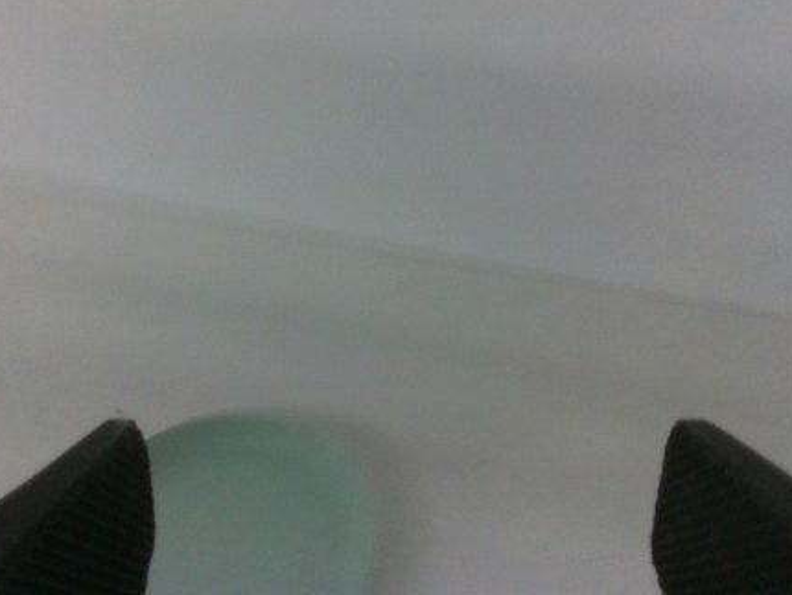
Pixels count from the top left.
The distance separating the mint green bowl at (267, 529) from the fingertips is 40.7 cm.
